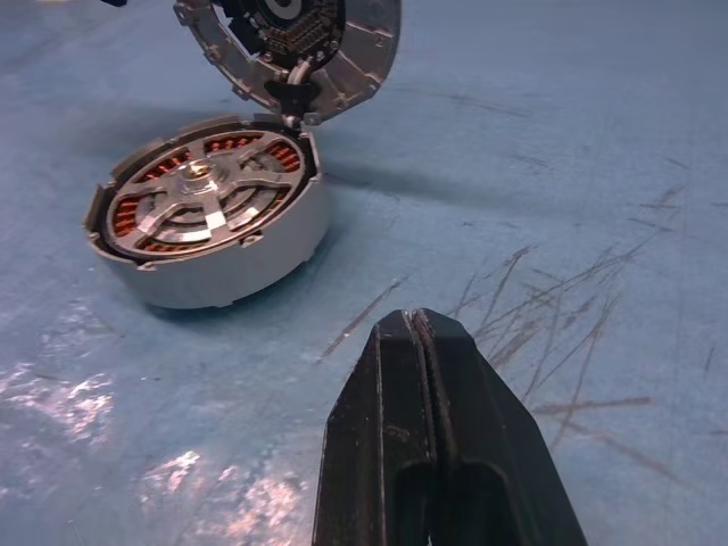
the motor housing near (206,222) vs the surface at (607,432) closest = surface at (607,432)
the surface at (597,129) depth (inches) = 8.8
viewer distance to the surface at (520,360) (inches) = 5.7
the surface at (391,154) range from camera (inches) = 9.2
the surface at (50,250) minus the surface at (702,192) depth (inches) = 1.7
the surface at (245,148) range from camera (inches) = 7.7
range the motor housing near (206,222) to the surface at (391,154) (inches) = 4.3
